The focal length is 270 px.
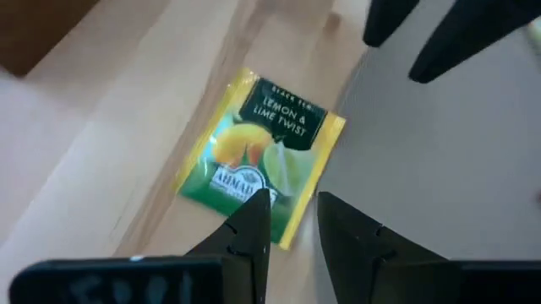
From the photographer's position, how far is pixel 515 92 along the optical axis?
7.19 inches

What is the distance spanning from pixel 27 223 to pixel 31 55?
0.269 ft

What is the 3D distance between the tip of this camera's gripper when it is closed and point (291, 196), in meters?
0.03

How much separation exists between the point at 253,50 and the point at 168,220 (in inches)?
4.15

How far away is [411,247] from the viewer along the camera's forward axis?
6.4 centimetres

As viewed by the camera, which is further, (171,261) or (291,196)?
(291,196)

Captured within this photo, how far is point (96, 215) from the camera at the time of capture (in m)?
0.13

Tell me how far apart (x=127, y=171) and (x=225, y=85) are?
68mm

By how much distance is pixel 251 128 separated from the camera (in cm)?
14.9

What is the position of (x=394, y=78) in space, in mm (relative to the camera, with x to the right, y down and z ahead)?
(76, -47, 171)

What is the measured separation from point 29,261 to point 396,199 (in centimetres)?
18.0

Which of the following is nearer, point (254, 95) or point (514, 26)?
point (514, 26)

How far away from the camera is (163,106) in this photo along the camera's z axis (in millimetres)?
145

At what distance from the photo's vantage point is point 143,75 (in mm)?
147

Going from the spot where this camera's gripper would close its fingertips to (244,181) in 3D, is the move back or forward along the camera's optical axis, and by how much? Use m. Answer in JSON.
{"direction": "forward", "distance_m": 0.032}

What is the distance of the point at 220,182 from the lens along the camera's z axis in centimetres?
13.9

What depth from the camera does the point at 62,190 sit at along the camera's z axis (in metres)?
0.13

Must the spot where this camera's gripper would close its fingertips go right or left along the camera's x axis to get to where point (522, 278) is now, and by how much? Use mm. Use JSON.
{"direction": "right", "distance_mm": 24}

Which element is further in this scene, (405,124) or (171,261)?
(405,124)

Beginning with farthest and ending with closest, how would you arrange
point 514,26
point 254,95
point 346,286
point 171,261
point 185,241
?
1. point 254,95
2. point 185,241
3. point 514,26
4. point 346,286
5. point 171,261

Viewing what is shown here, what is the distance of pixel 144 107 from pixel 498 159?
210mm

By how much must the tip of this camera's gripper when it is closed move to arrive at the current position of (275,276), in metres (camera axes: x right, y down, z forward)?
(-0.009, 0.040, 0.023)

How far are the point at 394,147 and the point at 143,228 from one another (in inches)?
5.55

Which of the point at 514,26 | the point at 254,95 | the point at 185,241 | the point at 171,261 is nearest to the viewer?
the point at 171,261

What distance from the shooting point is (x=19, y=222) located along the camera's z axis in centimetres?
12.2

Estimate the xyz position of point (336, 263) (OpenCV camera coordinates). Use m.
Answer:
(0.020, 0.034, 0.086)

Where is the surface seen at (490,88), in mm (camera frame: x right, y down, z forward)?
(145, -44, 180)
